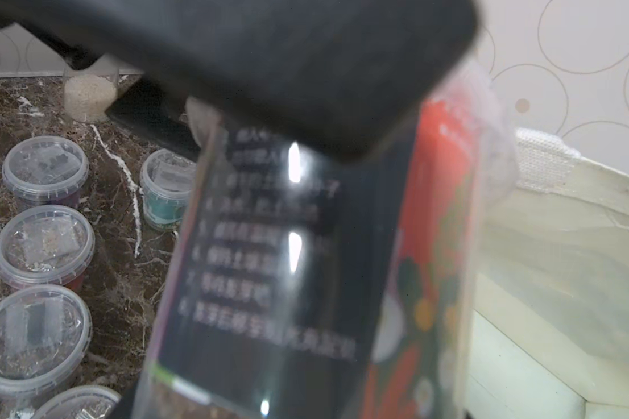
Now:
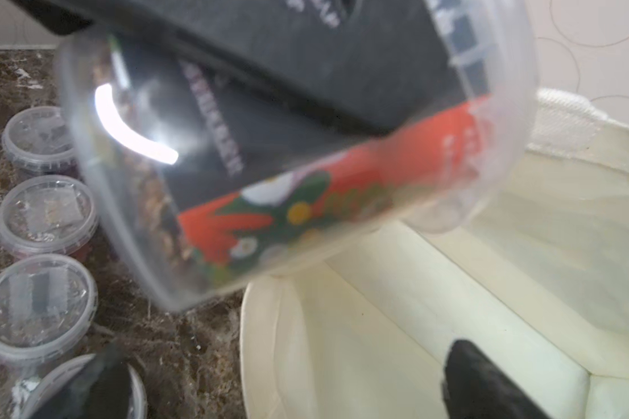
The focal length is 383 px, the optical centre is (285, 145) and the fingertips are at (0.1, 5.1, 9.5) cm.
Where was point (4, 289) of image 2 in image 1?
[0, 320]
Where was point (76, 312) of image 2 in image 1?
[70, 343]
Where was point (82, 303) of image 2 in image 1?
[76, 334]
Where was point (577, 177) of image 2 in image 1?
[558, 209]
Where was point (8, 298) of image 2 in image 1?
[4, 330]
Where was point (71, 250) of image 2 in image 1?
[67, 280]
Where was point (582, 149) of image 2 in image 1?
[559, 185]
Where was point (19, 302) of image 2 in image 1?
[15, 333]
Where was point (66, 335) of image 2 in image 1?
[61, 366]
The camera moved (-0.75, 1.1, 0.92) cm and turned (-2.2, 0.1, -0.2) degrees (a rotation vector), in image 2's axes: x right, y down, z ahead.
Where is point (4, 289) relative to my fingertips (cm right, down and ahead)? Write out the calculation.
Match in image 1: (0, 320)
Lens distortion: small, but non-square pixels can throw off triangulation
Estimated depth ≈ 25.8 cm
Right of the camera ≈ -19.0 cm
Down from the camera ≈ 9.1 cm
Offset = (right, down, depth) - fingertips = (-19.0, 9.1, 25.8) - (0.1, 5.1, 9.5) = (-19.1, 4.0, 16.3) cm
Would the fingertips close on that exact spot? no
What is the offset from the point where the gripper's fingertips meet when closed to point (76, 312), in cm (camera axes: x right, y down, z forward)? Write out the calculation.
Match in image 1: (70, 343)
Lens distortion: small, but non-square pixels can throw off triangulation
Estimated depth ≈ 26.4 cm
Right of the camera ≈ -14.5 cm
Down from the camera ≈ 10.8 cm
Offset = (right, down, depth) - fingertips = (-14.5, 10.8, 26.4) - (0.1, 5.1, 9.5) = (-14.6, 5.7, 16.9) cm
Would the fingertips close on that exact spot? no
